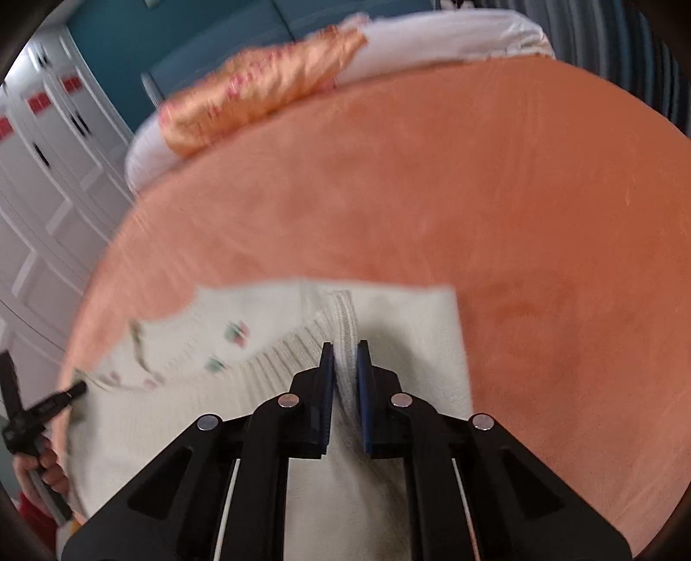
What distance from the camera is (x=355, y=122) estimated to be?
0.394m

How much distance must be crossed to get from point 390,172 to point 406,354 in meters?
0.200

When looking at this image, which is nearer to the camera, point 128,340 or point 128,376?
point 128,376

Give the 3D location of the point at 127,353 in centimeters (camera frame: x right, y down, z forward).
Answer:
(-28.5, 9.4, 25.2)

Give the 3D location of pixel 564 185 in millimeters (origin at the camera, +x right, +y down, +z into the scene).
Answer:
(209, -92, 178)

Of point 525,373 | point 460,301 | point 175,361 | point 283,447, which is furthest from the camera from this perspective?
point 175,361

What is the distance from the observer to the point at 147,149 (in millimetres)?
689

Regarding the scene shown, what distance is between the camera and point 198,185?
512 millimetres

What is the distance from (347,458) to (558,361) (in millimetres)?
132

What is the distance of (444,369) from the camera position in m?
0.131

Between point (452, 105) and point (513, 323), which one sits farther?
point (452, 105)

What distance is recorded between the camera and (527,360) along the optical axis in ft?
0.400

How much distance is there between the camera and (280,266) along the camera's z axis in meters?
0.237

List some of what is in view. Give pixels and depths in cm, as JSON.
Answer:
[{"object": "orange blanket", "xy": [518, 216], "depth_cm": 17.9}]

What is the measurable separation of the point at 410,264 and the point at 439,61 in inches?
28.10

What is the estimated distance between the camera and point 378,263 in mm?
200

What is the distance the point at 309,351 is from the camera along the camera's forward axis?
0.163 meters

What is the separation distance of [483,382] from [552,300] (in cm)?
7.2
